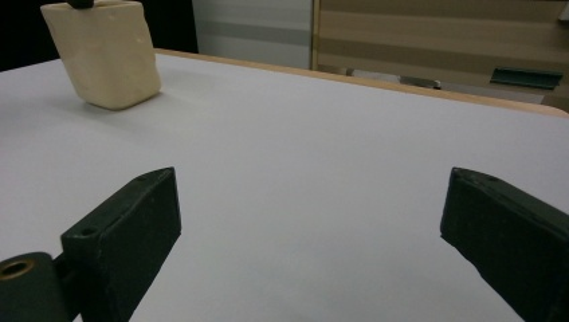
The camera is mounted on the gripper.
Operator: Along the viewing direction, how far away is the cup @ (104,57)? Measure in m. No need to be exact. Answer in a sentence.
Robot: The distance between the camera and the cup @ (104,57) comes out to 0.31 meters.
Operator: What's the z-distance of pixel (258,110) from the camera? Measure in m. No need to be exact. Tell me briefly.
Robot: The image puts pixel (258,110) at a depth of 0.35 meters.
Operator: I'd like the distance from the camera to pixel (163,89). Measure in m. No need to be exact. Answer in a sentence.
Robot: Seen from the camera, pixel (163,89) lies at a depth of 0.41 meters.
Operator: Pixel (57,90) is how far from the camera? Measure in m. No need to be exact. Answer in a sentence.
Robot: The estimated depth of pixel (57,90) from the camera is 0.41 meters.
